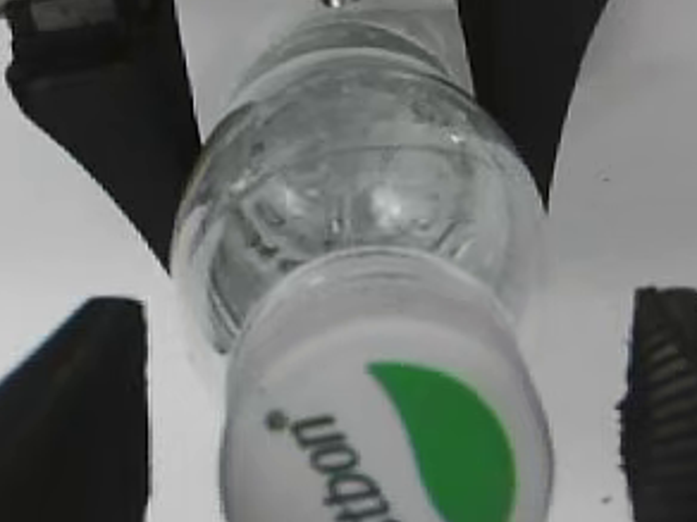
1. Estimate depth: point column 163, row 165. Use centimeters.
19.6 centimetres
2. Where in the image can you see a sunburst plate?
I don't see any sunburst plate in this image.
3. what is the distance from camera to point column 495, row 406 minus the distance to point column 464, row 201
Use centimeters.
-5.4 centimetres
